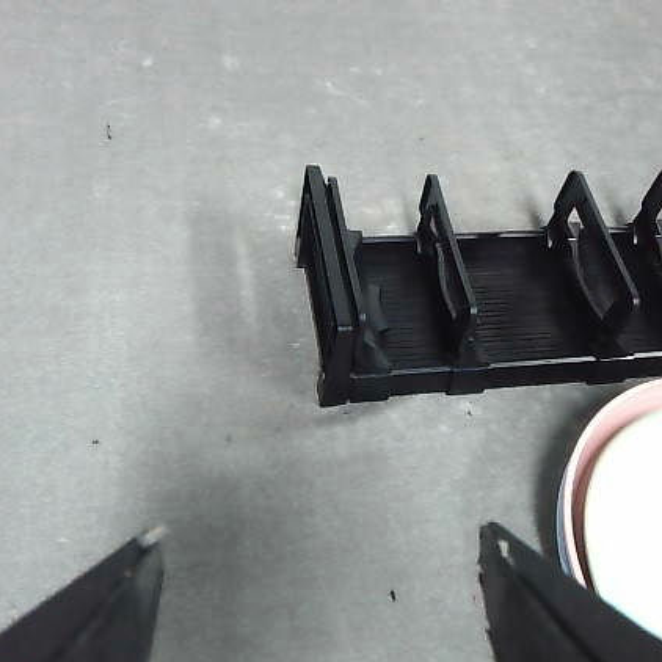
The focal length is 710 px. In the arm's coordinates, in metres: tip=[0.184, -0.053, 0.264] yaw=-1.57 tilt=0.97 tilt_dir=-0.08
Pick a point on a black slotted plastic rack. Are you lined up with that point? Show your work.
Black slotted plastic rack: at (440, 309)
Where the gripper would land if lowered straight down: below the picture
Error right in the picture: about 0.096 m
Error up in the picture: about 0.246 m
Picture right, in the arm's axes = (cos(yaw), sin(yaw)) = (cos(-1.57), sin(-1.57)) = (0.001, -1.000)
Picture up, in the arm's axes = (-sin(yaw), cos(yaw)) = (1.000, 0.001)
Move = error right * picture right + error up * picture up = 0.096 * (0.001, -1.000) + 0.246 * (1.000, 0.001) = (0.246, -0.096) m
New position = tip + move = (0.184, -0.053) + (0.246, -0.096) = (0.430, -0.149) m
Distance to move = sqrt(0.246^2 + (-0.096)^2) = 0.264 m
Lined up (within 0.02 m)? 0.264 >= 0.02, so no
